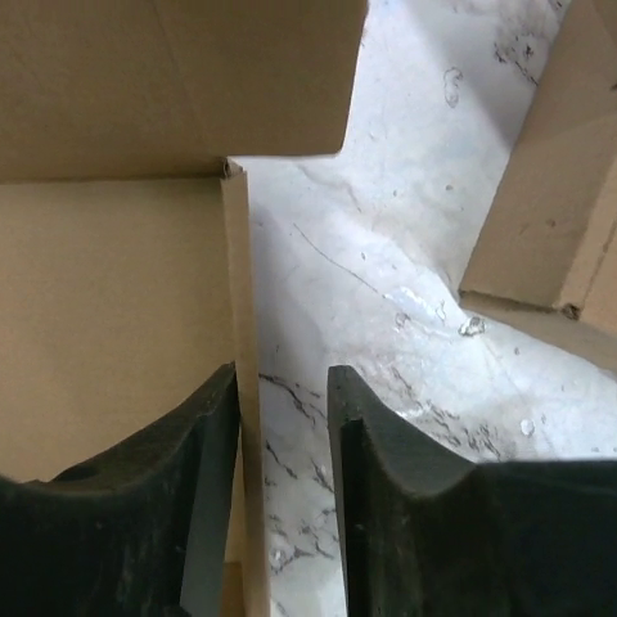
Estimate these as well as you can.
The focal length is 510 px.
Would the centre of the photo get closer to the lid @ (19, 89) if the lid @ (19, 89) were nudged slightly leftward? -> no
Cropping away the half of the image without the part of the brown cardboard box @ (594, 257), which half would be kept, right or left? -> right
The lid @ (19, 89) would linger in the frame longest under a pan in which direction, left or right? -> left
If the image were rotated by four quarter turns, would the brown cardboard box @ (594, 257) sit on the left or right? -> right
